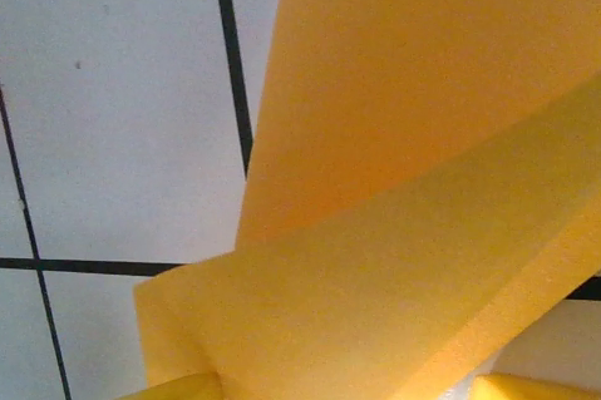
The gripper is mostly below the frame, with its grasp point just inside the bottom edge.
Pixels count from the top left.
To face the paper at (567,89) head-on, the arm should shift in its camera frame up.
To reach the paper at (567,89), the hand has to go right.
